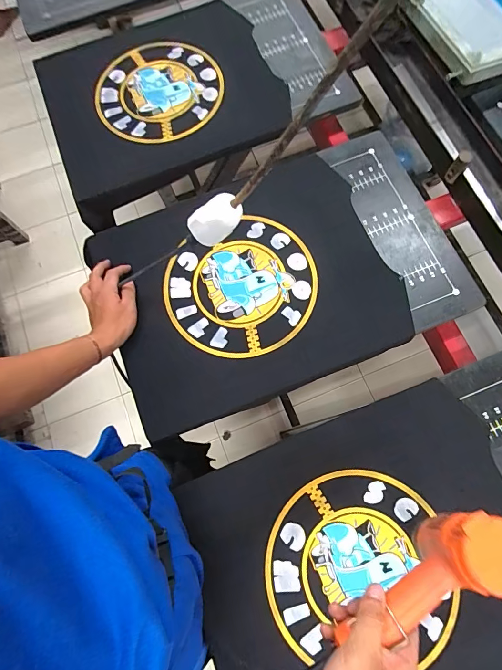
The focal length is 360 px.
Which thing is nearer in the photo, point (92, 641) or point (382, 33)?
point (92, 641)

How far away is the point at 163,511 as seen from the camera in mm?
451

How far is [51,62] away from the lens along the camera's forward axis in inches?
37.83

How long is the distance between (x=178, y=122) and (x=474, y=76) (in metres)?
0.566

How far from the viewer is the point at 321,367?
585mm

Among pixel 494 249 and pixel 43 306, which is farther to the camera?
pixel 43 306

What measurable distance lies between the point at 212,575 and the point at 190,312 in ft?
1.345

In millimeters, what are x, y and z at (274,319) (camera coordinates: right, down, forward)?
(42, -24, 614)

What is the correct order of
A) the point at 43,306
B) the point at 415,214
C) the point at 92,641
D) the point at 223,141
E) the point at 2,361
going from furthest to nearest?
the point at 43,306
the point at 223,141
the point at 415,214
the point at 2,361
the point at 92,641

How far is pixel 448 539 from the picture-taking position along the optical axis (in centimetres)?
31.3

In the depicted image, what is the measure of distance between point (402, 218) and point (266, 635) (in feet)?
2.299

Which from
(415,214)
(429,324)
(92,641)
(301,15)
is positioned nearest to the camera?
(92,641)

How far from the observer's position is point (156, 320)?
2.141 ft

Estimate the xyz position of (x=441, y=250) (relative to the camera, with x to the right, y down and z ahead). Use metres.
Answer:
(0.337, -0.145, 0.624)

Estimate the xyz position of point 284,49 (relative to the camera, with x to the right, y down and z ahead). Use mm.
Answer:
(77, -619, 828)

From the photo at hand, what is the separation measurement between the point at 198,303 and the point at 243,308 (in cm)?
8.1

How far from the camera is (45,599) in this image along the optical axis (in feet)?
0.825

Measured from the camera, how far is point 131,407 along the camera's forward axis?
61.99 inches

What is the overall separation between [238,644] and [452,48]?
103.6cm

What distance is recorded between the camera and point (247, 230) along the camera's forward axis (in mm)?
675

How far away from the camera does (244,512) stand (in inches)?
20.67

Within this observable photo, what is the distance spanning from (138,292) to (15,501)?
439mm

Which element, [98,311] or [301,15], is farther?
[301,15]
